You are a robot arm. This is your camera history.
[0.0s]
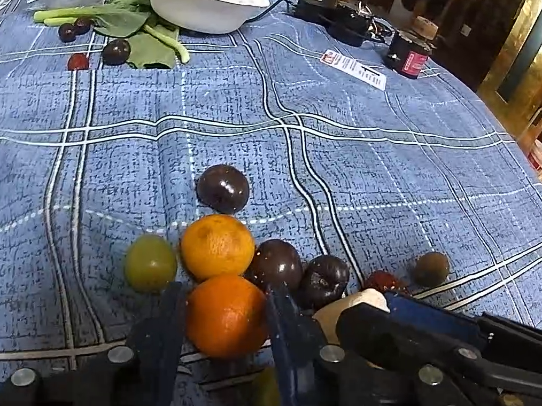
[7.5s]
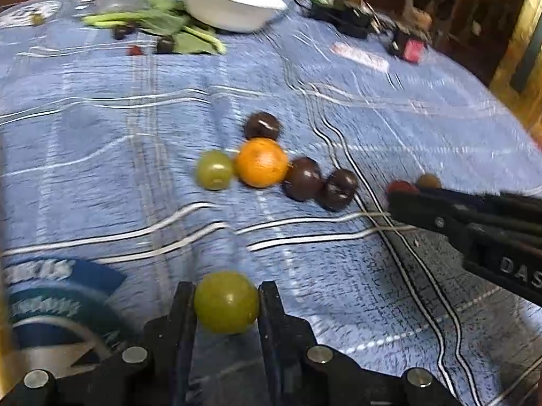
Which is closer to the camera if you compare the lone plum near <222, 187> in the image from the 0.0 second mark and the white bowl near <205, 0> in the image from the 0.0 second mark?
the lone plum
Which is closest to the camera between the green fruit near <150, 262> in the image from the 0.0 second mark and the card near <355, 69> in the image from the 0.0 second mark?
the green fruit
